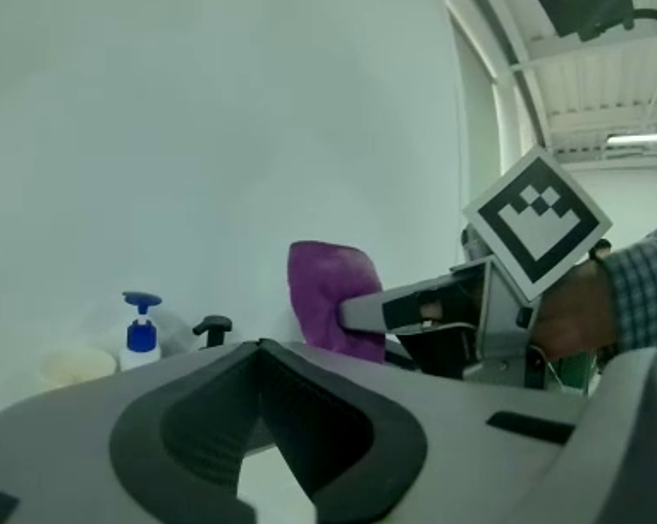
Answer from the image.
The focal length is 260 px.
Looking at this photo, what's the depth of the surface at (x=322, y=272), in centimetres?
About 23.0 cm
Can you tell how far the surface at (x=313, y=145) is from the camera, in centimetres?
About 39.8 cm
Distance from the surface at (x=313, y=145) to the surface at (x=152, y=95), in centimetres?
About 25.8 cm
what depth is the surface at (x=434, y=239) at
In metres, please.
About 0.748 m
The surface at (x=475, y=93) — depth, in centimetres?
About 153.5 cm
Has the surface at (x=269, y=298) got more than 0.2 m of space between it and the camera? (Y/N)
Y
